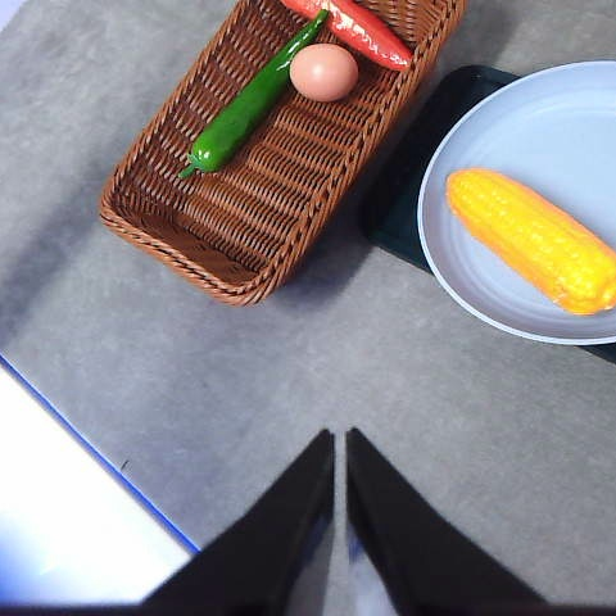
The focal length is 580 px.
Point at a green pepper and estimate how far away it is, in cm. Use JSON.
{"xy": [238, 121], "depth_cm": 48.2}
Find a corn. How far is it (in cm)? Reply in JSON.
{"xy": [539, 240], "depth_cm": 33.8}
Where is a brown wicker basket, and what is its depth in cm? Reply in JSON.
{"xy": [234, 227], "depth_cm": 47.7}
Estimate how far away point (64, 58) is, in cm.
68.0
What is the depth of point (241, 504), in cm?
40.1
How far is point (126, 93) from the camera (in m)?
0.614
